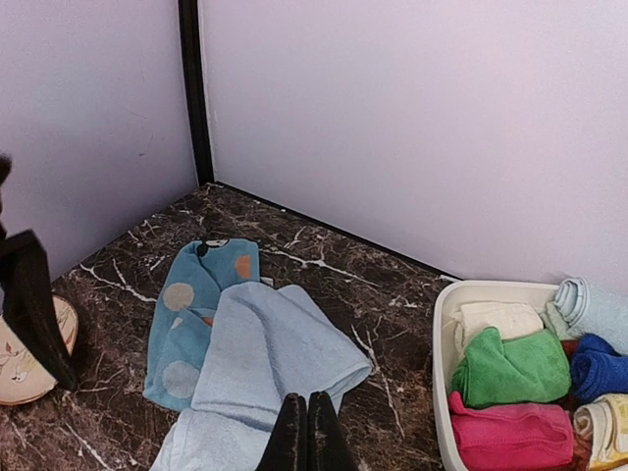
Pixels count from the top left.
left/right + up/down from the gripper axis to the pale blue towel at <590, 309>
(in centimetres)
Right 35.5 centimeters, then down 12.8 centimeters
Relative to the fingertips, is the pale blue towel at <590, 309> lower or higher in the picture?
Higher
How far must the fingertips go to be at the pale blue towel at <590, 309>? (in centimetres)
41.8 centimeters
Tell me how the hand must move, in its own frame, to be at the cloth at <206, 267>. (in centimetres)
Left 15.3 centimeters, then down 17.1 centimeters, then forward 36.8 centimeters
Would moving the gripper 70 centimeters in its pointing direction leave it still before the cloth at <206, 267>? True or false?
False
